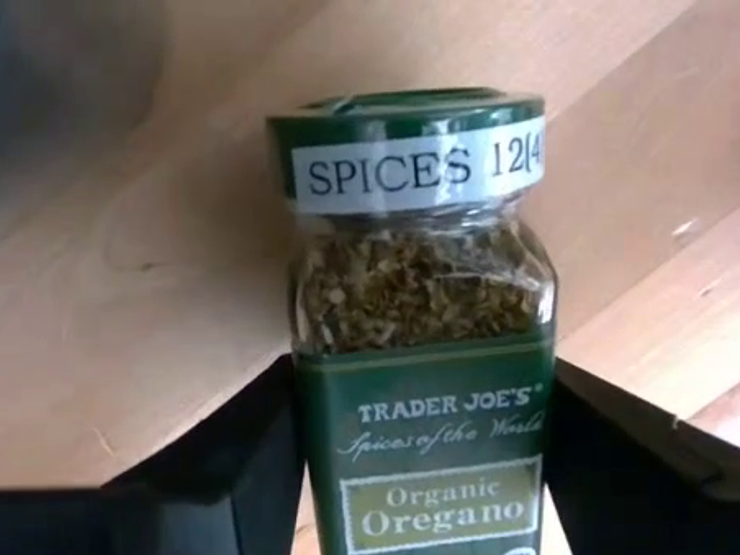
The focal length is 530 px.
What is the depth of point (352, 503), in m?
0.090
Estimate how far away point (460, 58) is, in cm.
11.1
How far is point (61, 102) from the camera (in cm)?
10.3
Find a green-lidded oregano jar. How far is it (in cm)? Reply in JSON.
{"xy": [424, 288], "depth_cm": 8.2}
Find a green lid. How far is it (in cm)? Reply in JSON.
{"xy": [370, 120], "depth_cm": 7.2}
